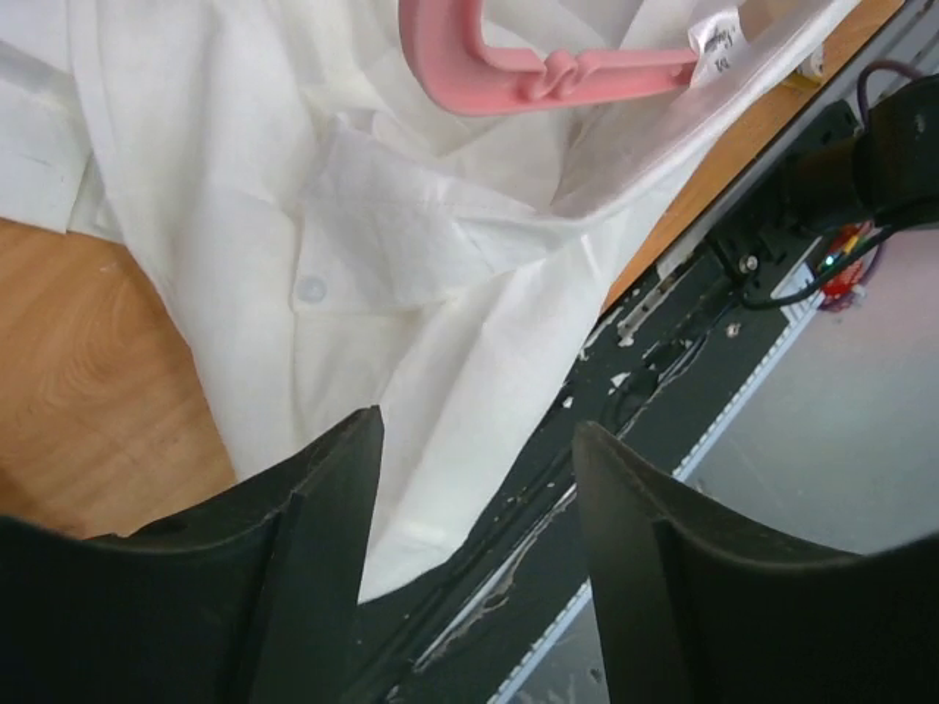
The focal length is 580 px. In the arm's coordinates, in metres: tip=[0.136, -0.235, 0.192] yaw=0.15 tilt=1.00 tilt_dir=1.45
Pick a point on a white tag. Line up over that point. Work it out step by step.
White tag: pixel (719, 40)
Where the gripper would land: (349, 408)
Error right in the image ≈ 0.097 m
Error up in the image ≈ 0.141 m
Image right, in the arm's axes = (cos(yaw), sin(yaw)) = (cos(0.15), sin(0.15)) = (0.989, 0.149)
Image up, in the arm's axes = (-sin(yaw), cos(yaw)) = (-0.149, 0.989)
Move = error right * image right + error up * image up = 0.097 * (0.989, 0.149) + 0.141 * (-0.149, 0.989) = (0.075, 0.154) m
New position = tip + move = (0.136, -0.235) + (0.075, 0.154) = (0.211, -0.081) m
Distance to move = sqrt(0.075^2 + 0.154^2) = 0.171 m
Lined up already (within 0.02 m)? 0.171 >= 0.02, so no
